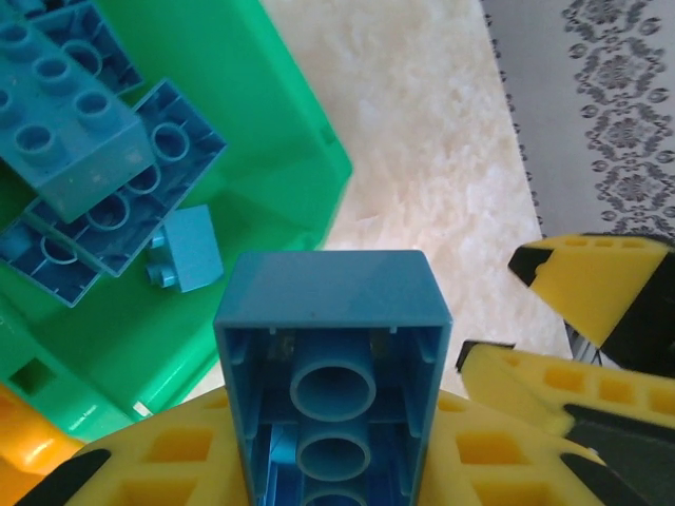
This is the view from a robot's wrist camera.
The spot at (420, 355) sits 6.5 centimetres from the camera.
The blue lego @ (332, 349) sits 6.6 centimetres from the camera.
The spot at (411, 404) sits 7.1 centimetres from the camera.
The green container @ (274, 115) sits 14.9 centimetres from the camera.
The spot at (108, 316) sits 17.1 centimetres from the camera.
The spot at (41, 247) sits 13.5 centimetres from the camera.
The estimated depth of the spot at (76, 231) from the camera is 12.7 centimetres.
